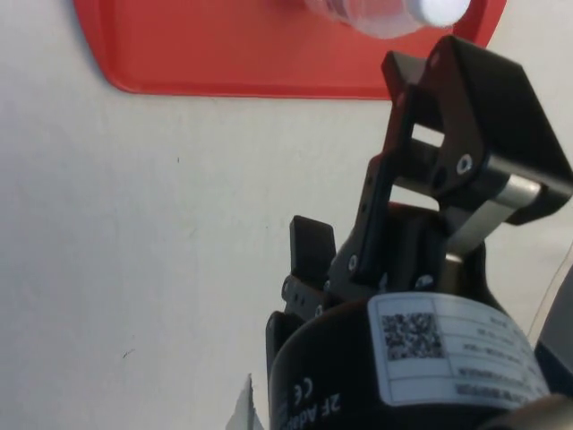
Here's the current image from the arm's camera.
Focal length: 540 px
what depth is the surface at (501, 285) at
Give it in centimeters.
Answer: 72.5 centimeters from the camera.
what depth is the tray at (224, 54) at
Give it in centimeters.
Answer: 50.4 centimeters from the camera.
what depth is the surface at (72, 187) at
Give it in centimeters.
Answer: 53.0 centimeters from the camera.
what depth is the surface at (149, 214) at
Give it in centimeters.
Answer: 56.3 centimeters from the camera.
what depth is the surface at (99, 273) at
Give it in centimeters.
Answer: 58.0 centimeters from the camera.
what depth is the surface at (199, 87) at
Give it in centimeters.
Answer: 50.8 centimeters from the camera.
